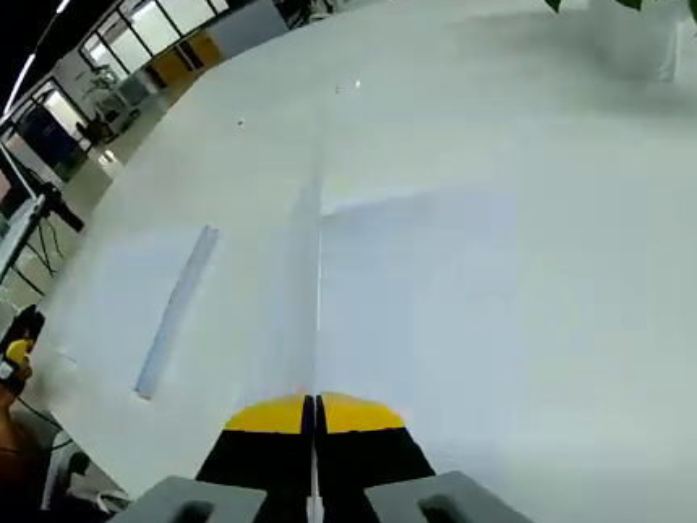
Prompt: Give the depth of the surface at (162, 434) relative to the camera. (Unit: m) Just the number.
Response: 0.255

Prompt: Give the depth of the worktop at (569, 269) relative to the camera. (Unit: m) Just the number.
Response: 0.208

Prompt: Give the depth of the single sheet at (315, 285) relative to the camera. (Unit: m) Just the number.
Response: 0.292

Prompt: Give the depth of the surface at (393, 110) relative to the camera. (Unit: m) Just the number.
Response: 0.407

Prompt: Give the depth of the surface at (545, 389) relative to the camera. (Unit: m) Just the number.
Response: 0.174

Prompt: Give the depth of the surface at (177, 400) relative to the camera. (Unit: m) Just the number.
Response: 0.272

